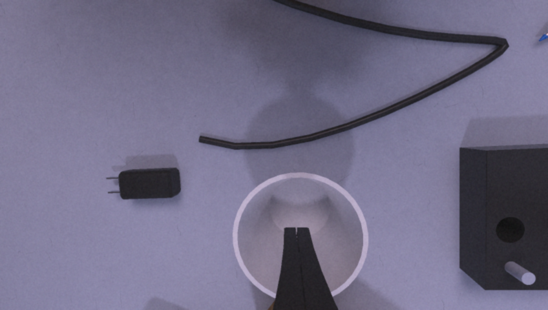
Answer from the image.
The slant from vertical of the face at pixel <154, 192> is 88°.
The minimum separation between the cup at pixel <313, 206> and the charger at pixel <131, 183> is 7.5 cm.
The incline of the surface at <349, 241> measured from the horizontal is 80°.
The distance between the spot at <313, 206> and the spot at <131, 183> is 15.7 cm.
